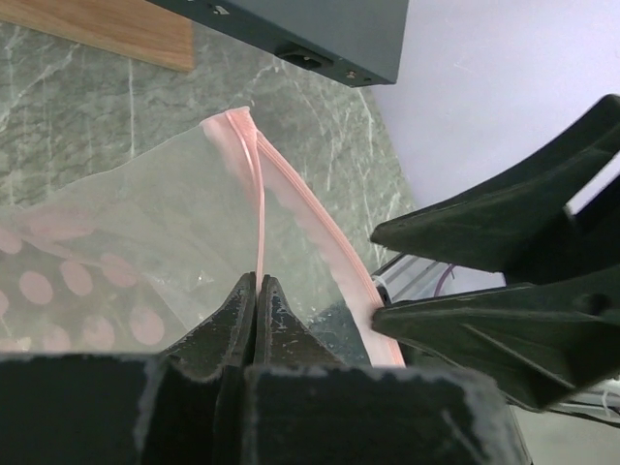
Forward gap along the gripper's axis between gripper tips and the bag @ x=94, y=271 (metres)? Leave out the unit. -> 0.128
